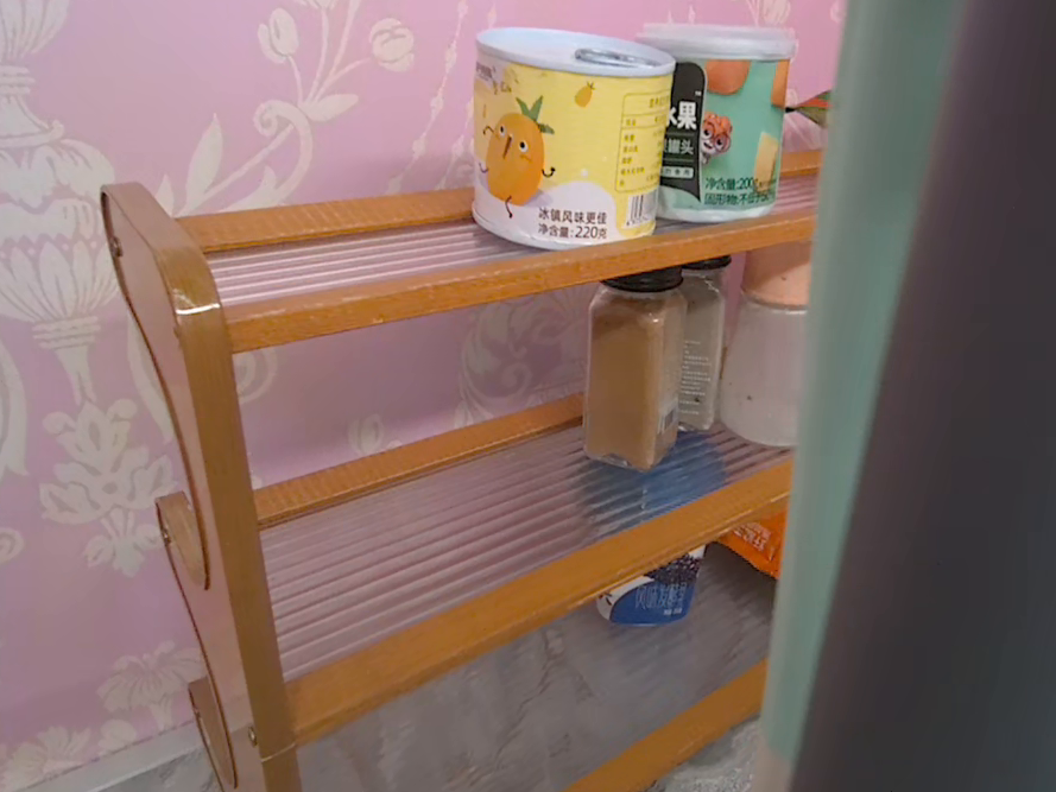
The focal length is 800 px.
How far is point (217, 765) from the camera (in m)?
0.41
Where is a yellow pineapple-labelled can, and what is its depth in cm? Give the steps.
Position in the image: (571, 94)
Opposite edges: (474, 130), (661, 151)
Size in the image = sqrt((661 - 474)^2 + (151 - 130)^2) = 188 px
Real size: about 7.0 cm
Distance from the camera = focal length * real size / size in the image = 800 * 7.0 / 188 = 29.8 cm
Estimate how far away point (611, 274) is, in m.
0.28
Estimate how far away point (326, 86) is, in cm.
39.4
